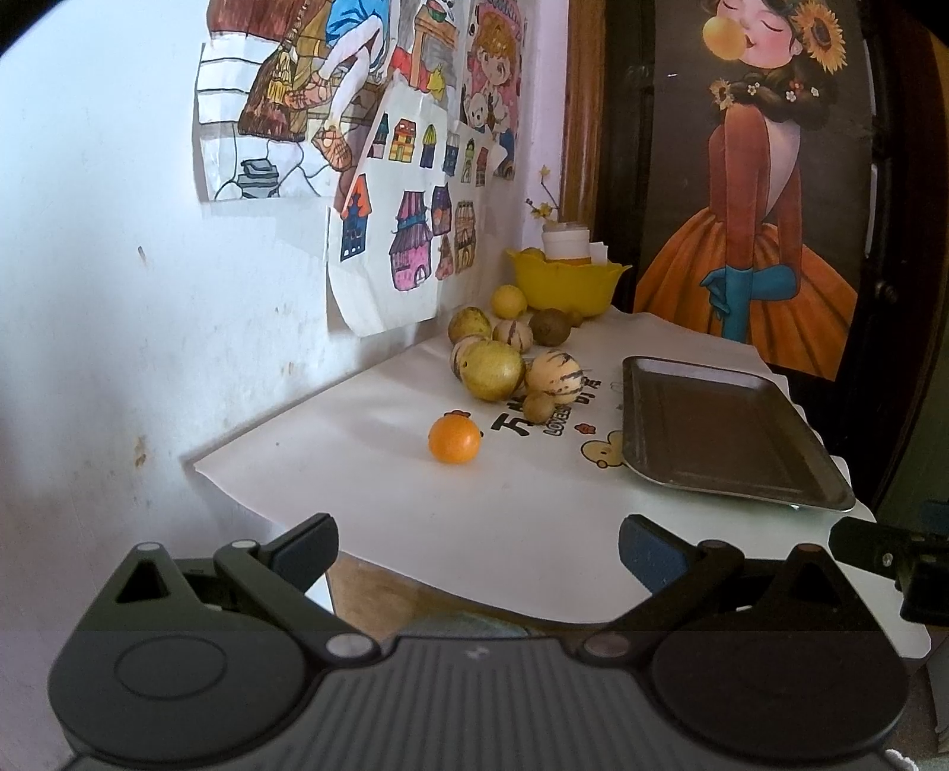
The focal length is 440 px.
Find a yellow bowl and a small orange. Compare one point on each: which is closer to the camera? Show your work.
Yellow bowl: pixel (551, 284), depth ≈ 68.3 cm
Small orange: pixel (452, 437), depth ≈ 28.9 cm
Comparison: 28.9 < 68.3
Closer: small orange
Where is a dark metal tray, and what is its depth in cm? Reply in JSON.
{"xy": [706, 429], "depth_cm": 38.3}
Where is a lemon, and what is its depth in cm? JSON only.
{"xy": [509, 300], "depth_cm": 66.9}
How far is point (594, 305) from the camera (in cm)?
70.8
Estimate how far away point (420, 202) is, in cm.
44.9
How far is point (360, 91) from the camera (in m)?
0.306
